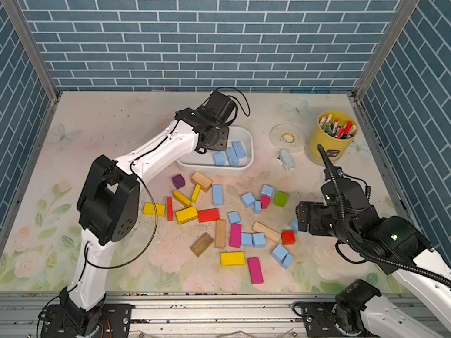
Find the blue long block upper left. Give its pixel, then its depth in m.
(239, 152), 1.054 m
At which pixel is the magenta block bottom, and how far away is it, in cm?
(255, 272), 82.4 cm
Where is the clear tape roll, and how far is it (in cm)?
(288, 137), 110.2 cm
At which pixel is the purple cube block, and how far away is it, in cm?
(178, 182), 97.2 cm
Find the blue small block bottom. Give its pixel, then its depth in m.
(288, 259), 0.822 m
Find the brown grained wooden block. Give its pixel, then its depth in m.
(198, 248), 0.851 m
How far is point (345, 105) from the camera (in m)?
1.23
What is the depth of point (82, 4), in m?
0.98
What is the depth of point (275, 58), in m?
1.15
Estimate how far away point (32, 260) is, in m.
0.84
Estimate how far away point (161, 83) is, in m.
1.24
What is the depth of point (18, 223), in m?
0.91
